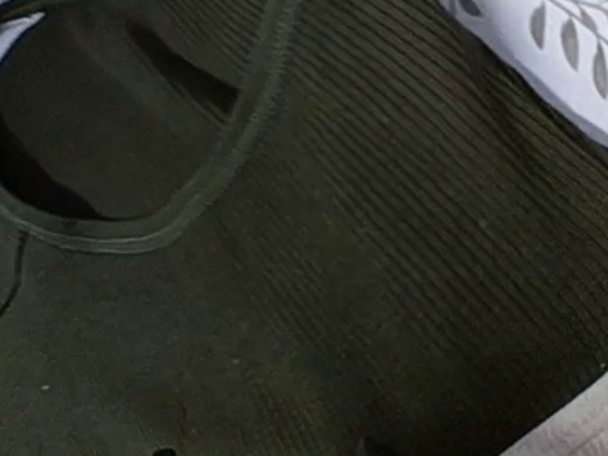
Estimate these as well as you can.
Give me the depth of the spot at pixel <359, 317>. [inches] 4.5
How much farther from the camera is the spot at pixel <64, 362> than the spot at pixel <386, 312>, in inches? 2.2
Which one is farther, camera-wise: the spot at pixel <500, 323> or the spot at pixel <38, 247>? spot at pixel <38, 247>
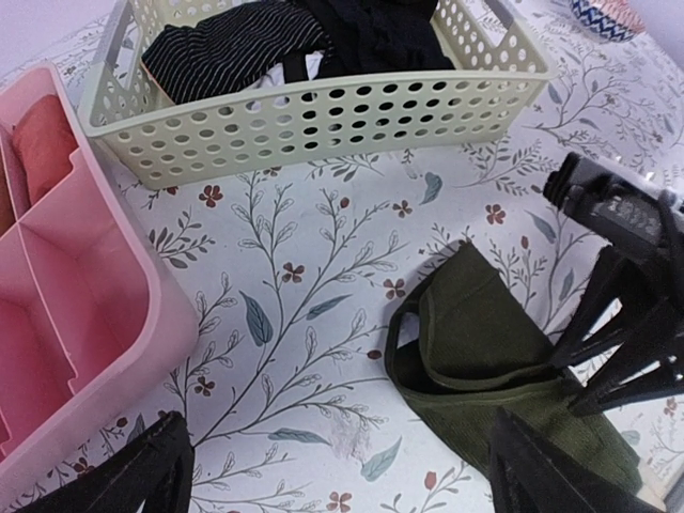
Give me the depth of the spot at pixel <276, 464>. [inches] 7.1
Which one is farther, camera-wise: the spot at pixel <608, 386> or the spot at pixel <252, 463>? spot at pixel <252, 463>
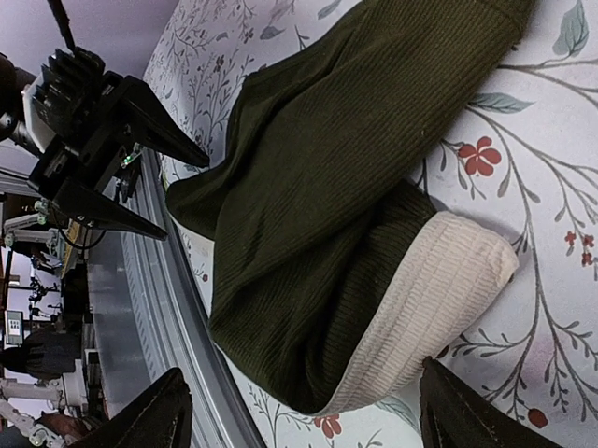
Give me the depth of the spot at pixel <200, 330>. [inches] 9.6
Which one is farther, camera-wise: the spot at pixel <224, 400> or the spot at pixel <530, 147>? spot at pixel <224, 400>
